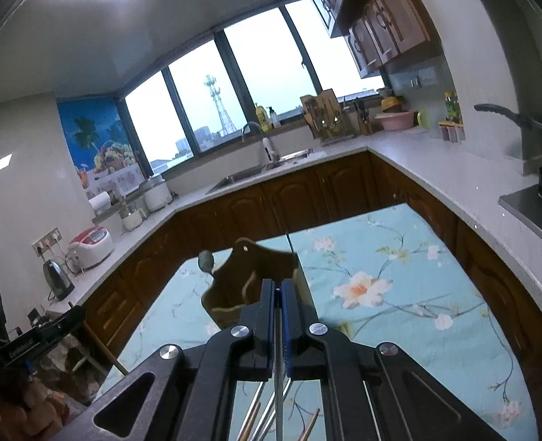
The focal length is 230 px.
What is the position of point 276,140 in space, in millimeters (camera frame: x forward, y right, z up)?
(1853, 41, 675)

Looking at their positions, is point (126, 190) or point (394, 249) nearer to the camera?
point (394, 249)

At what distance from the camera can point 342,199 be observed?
4.660 ft

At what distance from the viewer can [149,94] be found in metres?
1.952

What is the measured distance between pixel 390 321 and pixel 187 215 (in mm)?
1572

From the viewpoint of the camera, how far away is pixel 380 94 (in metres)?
1.579

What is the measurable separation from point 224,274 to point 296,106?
1896 mm

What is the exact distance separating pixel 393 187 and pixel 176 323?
1.040 metres

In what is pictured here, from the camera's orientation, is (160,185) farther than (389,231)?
Yes

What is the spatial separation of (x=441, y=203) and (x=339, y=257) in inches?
13.61

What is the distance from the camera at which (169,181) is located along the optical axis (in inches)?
86.41

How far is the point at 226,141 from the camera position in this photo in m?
1.976

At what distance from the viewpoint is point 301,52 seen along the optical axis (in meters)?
1.635

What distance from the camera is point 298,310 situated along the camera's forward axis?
85 millimetres

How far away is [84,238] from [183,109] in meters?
1.567

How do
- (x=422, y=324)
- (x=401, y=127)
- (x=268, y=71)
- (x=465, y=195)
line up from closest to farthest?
(x=422, y=324), (x=465, y=195), (x=401, y=127), (x=268, y=71)

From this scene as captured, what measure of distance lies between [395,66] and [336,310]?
5.760ft

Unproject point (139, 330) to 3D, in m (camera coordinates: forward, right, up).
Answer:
(0.503, -0.361, -0.299)

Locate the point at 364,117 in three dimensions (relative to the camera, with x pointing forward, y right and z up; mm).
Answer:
(1485, 692, 770)

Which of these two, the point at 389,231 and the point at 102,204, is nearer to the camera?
the point at 389,231

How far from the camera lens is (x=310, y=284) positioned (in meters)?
0.464

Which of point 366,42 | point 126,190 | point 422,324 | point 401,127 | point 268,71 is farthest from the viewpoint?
point 126,190

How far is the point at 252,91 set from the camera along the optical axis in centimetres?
186.7
